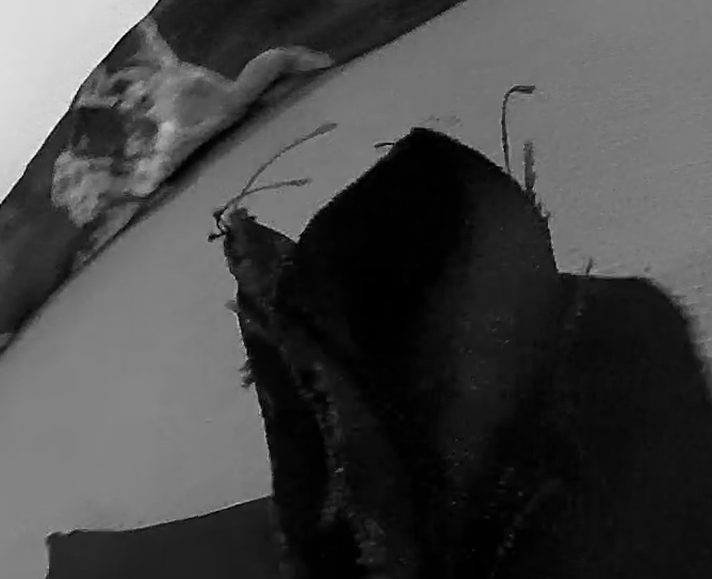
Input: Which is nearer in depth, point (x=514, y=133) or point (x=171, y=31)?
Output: Point (x=514, y=133).
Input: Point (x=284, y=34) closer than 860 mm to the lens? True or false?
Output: True.
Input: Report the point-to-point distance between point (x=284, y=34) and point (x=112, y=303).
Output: 262 mm.
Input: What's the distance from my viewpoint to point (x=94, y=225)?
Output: 600 mm.
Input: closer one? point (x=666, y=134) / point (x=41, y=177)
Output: Point (x=666, y=134).
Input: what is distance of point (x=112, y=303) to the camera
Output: 539 mm.
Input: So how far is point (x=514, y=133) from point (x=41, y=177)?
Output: 461 mm.
